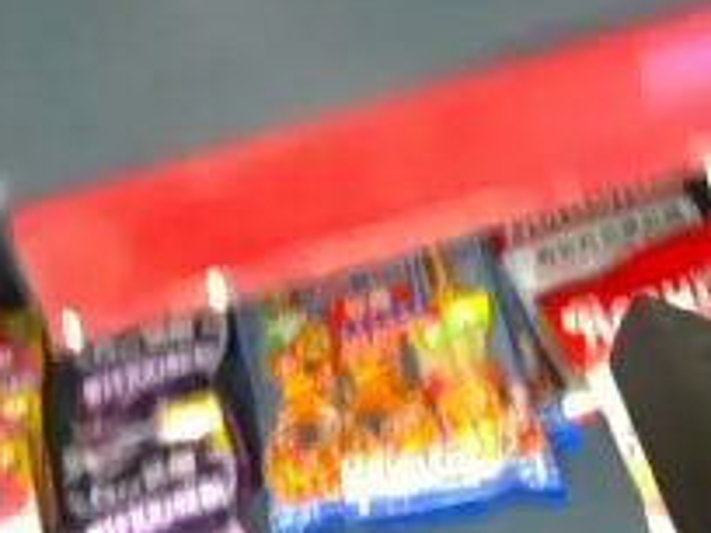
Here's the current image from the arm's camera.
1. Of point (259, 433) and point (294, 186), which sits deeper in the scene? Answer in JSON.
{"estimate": "point (259, 433)"}
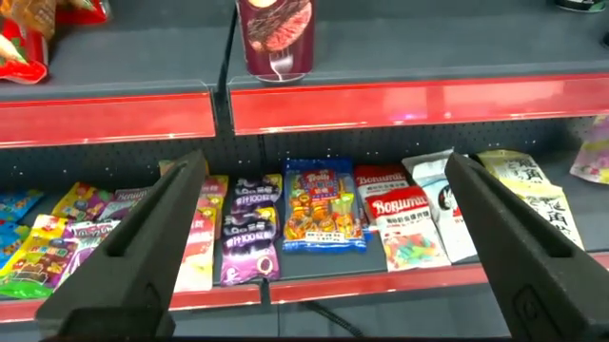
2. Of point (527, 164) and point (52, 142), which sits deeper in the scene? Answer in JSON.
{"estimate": "point (527, 164)"}
